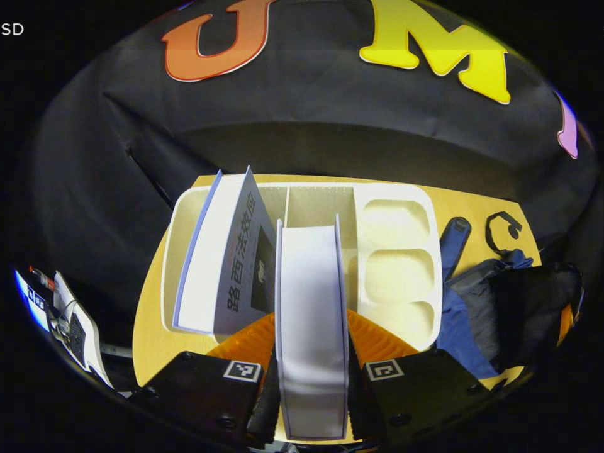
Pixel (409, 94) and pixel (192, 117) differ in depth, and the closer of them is pixel (409, 94).
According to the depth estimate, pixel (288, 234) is 5.8 inches from the camera.
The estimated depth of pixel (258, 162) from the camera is 20.8 inches.
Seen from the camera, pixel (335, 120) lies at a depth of 15.4 inches.
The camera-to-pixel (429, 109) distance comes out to 12.1 inches.
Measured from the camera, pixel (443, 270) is 12.8 inches away.
